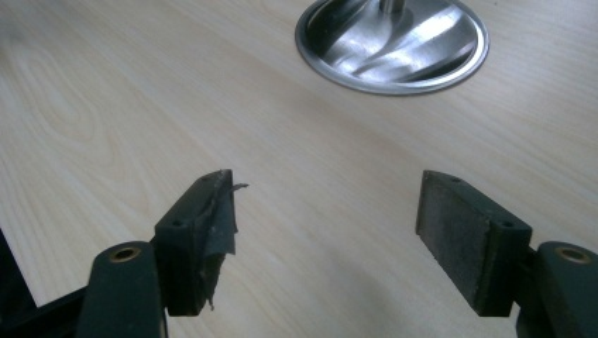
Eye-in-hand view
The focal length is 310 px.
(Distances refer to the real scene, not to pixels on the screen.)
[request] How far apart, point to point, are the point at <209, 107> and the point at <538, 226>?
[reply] 20 centimetres
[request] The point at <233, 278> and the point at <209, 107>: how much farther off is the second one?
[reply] Something like 6 centimetres.
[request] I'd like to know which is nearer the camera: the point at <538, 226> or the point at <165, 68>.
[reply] That's the point at <538, 226>.
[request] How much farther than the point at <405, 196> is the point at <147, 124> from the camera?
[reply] Depth difference is 4 centimetres.
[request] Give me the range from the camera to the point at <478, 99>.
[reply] Estimated at 20 centimetres.
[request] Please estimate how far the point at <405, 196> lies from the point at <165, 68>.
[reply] Close to 20 centimetres.
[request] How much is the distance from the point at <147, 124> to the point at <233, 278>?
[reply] Just about 12 centimetres.
